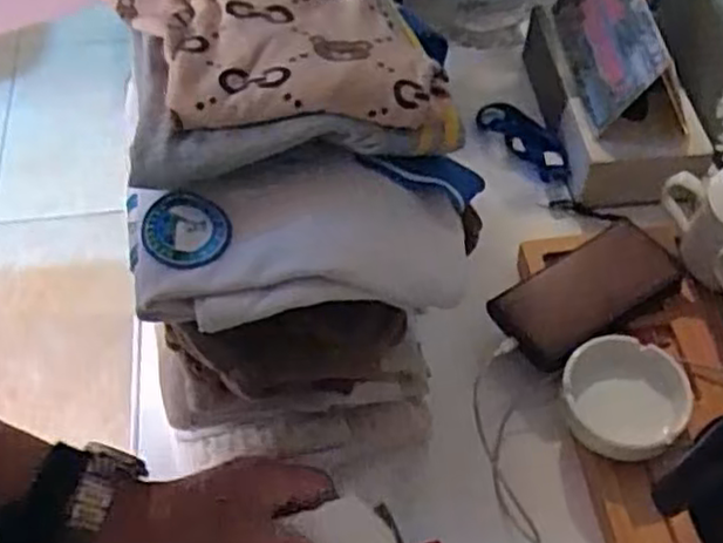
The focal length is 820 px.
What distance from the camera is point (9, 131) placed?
192.0cm

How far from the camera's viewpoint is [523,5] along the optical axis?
3.228 feet

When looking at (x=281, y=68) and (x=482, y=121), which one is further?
(x=482, y=121)

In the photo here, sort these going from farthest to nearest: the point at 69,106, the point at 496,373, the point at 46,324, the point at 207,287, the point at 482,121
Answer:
the point at 69,106, the point at 46,324, the point at 482,121, the point at 496,373, the point at 207,287

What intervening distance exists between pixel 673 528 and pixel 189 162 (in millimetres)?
434

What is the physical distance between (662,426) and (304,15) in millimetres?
406

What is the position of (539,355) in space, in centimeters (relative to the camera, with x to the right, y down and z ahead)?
(15.1, 7.1, 69.2)

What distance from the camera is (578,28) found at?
0.834 metres

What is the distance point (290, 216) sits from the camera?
506mm

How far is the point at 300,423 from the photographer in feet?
2.104

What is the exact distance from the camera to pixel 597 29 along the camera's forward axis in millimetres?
822

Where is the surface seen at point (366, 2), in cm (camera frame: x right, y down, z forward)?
(0.3, -18.6, 56.8)

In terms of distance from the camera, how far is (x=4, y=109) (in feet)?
6.404

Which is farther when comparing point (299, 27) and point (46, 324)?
point (46, 324)

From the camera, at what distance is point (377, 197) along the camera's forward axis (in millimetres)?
524

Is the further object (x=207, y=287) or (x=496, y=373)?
(x=496, y=373)

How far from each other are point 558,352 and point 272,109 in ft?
1.116

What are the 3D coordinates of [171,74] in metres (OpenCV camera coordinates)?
(-0.115, -0.119, 0.495)

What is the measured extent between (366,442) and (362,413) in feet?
0.082

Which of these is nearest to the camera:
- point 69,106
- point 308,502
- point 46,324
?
point 308,502

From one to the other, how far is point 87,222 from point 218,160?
137.5 centimetres

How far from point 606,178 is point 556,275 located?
0.124m

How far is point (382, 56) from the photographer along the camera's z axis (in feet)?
1.688
